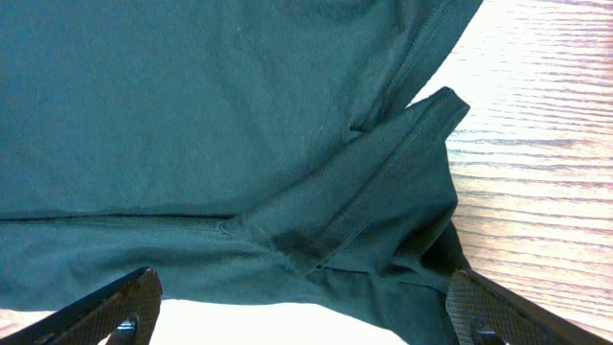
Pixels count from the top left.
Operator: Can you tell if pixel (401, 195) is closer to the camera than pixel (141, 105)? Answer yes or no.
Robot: Yes
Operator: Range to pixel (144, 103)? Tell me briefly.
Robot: The photo places pixel (144, 103) at a depth of 10.1in.
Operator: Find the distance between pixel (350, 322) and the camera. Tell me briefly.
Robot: Pixel (350, 322) sits 10.2in from the camera.
